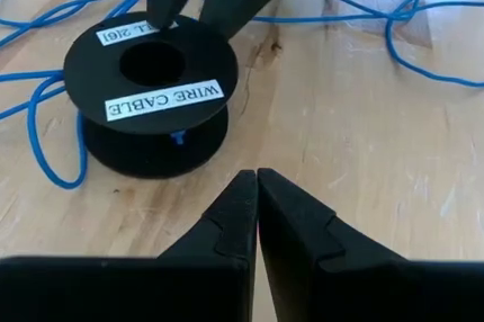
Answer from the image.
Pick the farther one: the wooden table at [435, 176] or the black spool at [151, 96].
the wooden table

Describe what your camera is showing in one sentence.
A black spool labelled "WIRE CABLE" sits on a light wooden surface with loose blue cable around it, and black gripper fingers are at the bottom of the view.

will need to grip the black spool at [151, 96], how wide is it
5.9cm

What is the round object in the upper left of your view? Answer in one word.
Spool

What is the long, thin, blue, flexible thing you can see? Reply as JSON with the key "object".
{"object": "cable"}

